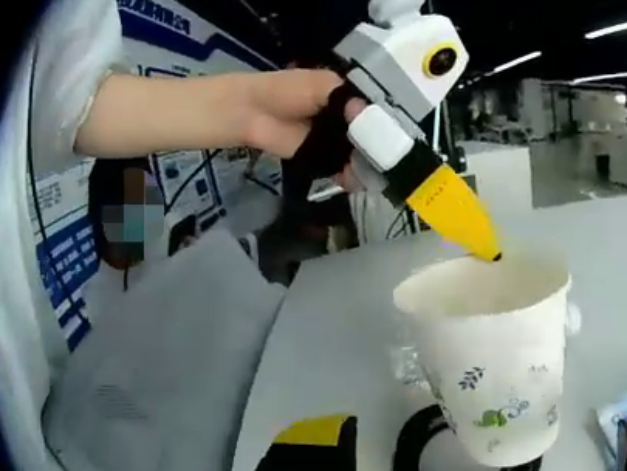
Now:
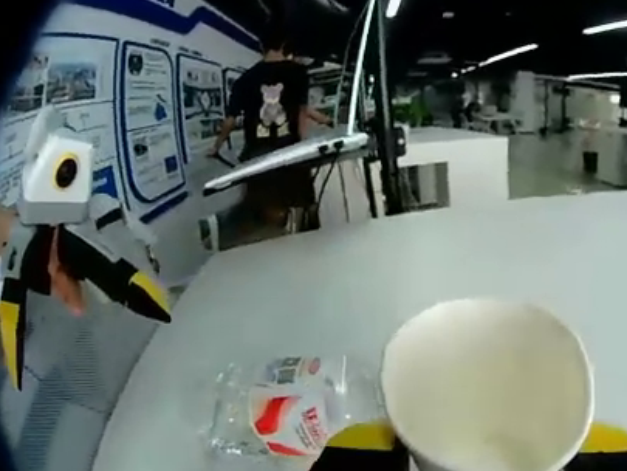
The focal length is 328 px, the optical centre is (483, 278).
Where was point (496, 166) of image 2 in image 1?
[520, 176]
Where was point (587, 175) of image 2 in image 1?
[601, 178]
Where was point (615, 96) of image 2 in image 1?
[620, 96]
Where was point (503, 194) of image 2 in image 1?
[529, 203]
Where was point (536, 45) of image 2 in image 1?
[540, 53]
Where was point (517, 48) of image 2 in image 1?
[522, 57]
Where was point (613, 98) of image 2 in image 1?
[619, 98]
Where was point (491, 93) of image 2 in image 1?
[499, 103]
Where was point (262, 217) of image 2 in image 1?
[301, 235]
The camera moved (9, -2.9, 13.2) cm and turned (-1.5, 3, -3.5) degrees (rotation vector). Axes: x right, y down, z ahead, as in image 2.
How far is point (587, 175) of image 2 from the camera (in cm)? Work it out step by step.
In image 1: (601, 178)
Lens distortion: too large to triangulate
Depth by eye ≈ 406.6 cm
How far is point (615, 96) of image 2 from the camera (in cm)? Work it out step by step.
In image 1: (620, 96)
Lens distortion: too large to triangulate
Depth by eye ≈ 428.1 cm
